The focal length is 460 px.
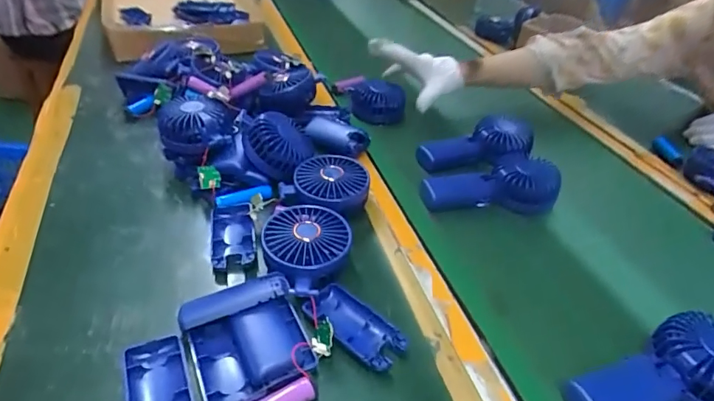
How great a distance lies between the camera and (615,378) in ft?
1.25

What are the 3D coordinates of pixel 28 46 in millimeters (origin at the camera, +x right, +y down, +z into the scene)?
(-959, -449, 1343)

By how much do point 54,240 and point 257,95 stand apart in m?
0.34

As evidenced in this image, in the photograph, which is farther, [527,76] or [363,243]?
[527,76]

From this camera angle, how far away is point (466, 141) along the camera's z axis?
2.196 ft

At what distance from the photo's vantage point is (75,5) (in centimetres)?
139.4

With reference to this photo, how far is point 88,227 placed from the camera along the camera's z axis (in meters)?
0.51

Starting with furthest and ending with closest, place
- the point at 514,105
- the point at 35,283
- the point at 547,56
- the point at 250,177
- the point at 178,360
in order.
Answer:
the point at 514,105
the point at 547,56
the point at 250,177
the point at 35,283
the point at 178,360

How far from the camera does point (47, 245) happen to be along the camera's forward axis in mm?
478

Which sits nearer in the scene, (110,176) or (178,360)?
(178,360)

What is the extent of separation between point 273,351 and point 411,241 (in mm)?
194

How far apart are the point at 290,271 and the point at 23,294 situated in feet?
0.81

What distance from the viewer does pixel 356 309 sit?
0.42 meters

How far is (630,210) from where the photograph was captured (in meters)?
0.69

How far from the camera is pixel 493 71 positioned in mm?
760

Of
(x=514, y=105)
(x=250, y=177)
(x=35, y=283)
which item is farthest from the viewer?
(x=514, y=105)

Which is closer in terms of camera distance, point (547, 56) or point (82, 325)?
point (82, 325)

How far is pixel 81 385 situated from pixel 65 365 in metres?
0.03

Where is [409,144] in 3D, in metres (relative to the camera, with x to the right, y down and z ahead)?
(0.082, -0.088, 0.728)

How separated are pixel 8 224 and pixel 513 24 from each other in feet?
3.80

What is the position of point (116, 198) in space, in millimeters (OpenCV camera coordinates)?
(-296, -2, 565)

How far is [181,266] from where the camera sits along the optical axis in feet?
1.53

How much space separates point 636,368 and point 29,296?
0.54 meters
